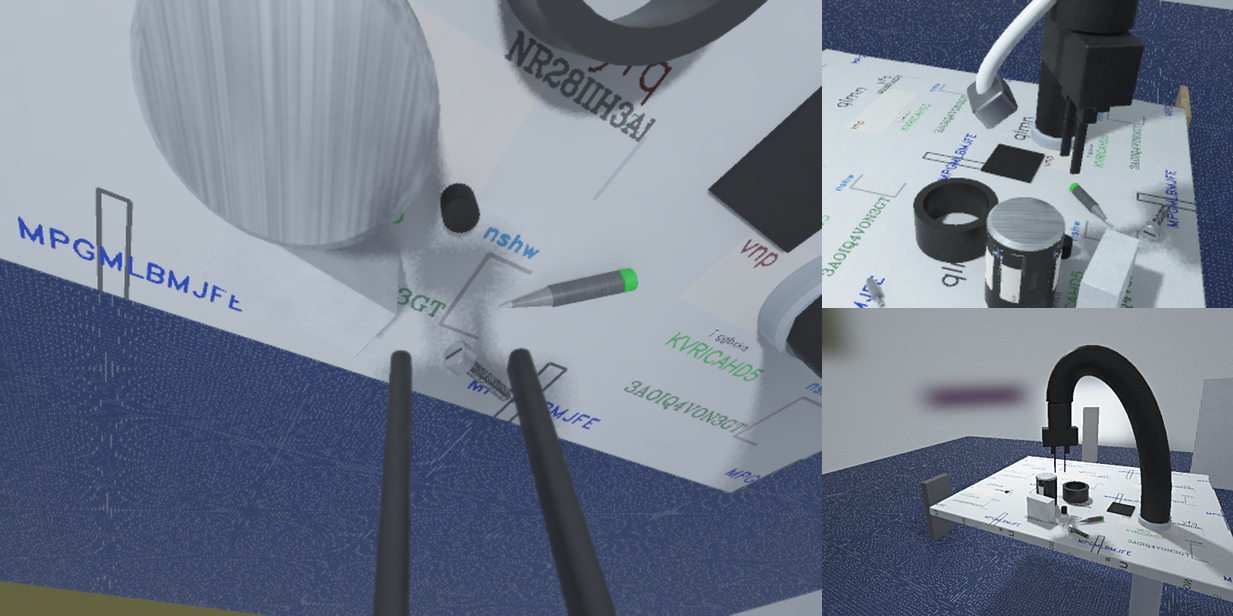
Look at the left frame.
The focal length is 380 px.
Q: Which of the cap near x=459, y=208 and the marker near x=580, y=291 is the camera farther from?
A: The marker
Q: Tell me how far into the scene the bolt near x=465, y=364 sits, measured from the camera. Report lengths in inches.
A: About 10.7 inches
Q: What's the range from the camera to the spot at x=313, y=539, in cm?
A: About 248.1 centimeters
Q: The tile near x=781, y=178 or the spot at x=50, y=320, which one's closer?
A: The tile near x=781, y=178
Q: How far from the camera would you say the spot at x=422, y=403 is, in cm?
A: About 161.0 centimeters
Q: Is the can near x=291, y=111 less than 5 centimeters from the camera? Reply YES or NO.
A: NO
